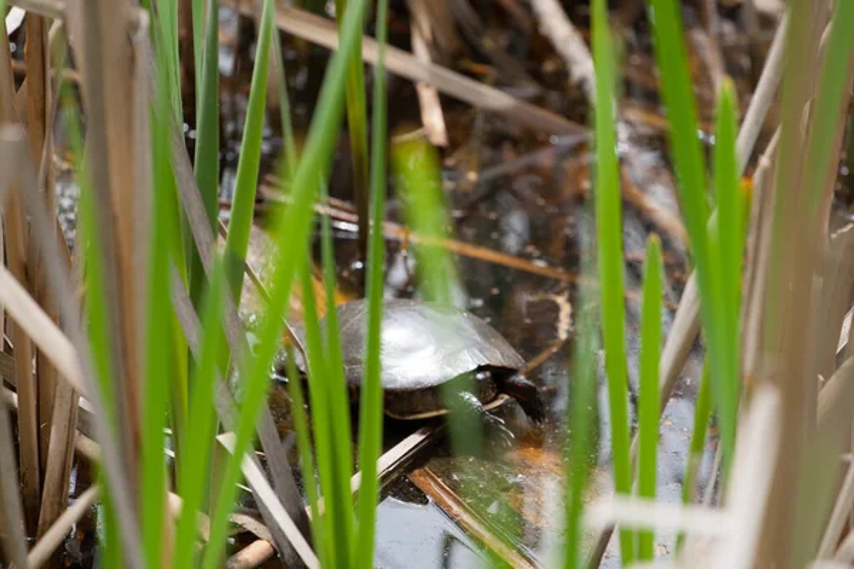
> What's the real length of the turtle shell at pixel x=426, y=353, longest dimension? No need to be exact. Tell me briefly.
The overall length of the turtle shell at pixel x=426, y=353 works out to 13 cm.
